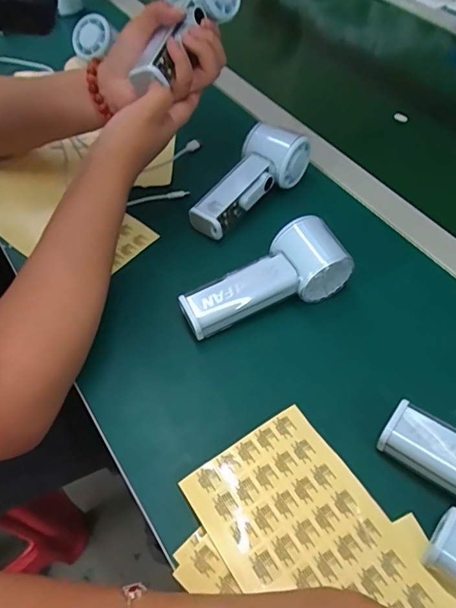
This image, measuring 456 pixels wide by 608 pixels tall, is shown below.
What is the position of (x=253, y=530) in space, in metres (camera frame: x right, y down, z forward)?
(0.017, 0.147, 0.299)

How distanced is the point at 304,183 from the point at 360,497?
0.346 m

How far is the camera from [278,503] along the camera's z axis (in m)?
0.312

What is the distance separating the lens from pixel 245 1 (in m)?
1.611

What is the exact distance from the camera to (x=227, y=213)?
0.472m

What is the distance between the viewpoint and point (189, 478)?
1.069 ft

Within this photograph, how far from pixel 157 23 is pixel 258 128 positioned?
0.140 meters

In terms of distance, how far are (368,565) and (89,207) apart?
0.321 meters

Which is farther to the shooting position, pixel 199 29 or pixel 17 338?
pixel 199 29

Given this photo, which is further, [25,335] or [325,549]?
[25,335]

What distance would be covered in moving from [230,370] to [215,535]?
0.133m

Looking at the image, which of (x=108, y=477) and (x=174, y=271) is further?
(x=108, y=477)

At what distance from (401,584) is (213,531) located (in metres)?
0.121

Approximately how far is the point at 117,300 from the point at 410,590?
1.034 ft

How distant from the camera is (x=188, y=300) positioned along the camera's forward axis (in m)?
0.393

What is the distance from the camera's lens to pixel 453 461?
1.016ft

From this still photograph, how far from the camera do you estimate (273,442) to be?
338mm

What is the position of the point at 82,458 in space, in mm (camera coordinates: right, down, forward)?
(-178, 188, 562)

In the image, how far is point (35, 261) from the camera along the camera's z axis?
36.5cm

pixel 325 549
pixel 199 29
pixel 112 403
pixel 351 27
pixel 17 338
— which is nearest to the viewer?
pixel 325 549

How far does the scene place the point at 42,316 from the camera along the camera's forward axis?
32.9 centimetres

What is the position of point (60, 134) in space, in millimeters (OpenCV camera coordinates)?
(-181, -183, 500)

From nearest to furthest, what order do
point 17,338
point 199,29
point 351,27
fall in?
1. point 17,338
2. point 199,29
3. point 351,27
